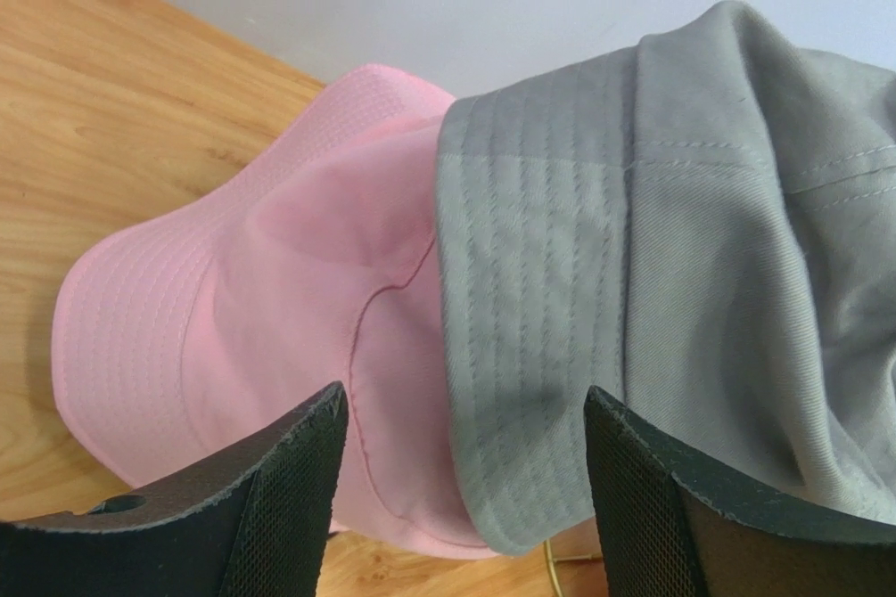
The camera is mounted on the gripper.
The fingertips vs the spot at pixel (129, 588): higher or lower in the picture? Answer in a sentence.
The fingertips are higher in the picture.
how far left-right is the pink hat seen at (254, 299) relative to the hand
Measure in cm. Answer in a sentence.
The side-to-side move that centers the gripper on the pink hat seen at (254, 299) is 7.4 cm left.
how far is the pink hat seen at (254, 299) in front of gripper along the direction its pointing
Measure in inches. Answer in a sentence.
Along the tool axis, the pink hat seen at (254, 299) sits beyond the tool tip by 2.2 in.
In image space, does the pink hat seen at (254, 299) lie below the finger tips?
No.
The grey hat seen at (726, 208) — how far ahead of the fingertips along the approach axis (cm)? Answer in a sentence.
Along the gripper's pointing direction, the grey hat seen at (726, 208) lies ahead of the fingertips by 3.1 cm.
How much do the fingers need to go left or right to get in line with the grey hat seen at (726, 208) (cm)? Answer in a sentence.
The left/right gap between the gripper fingers and the grey hat seen at (726, 208) measures 6.3 cm right.
